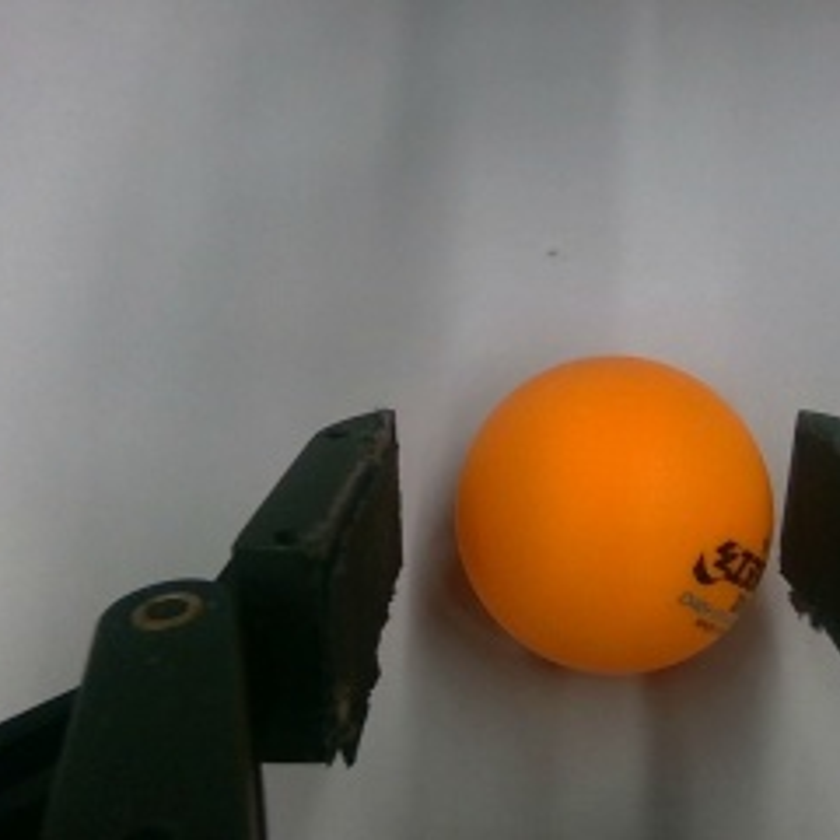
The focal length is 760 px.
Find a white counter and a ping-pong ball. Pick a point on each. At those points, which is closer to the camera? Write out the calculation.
White counter: pixel (134, 225), depth ≈ 13.9 cm
Ping-pong ball: pixel (617, 512), depth ≈ 8.4 cm
Depths: 8.4 < 13.9
Answer: ping-pong ball
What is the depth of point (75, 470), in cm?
12.5
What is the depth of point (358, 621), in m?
0.08
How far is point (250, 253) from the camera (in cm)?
13.6
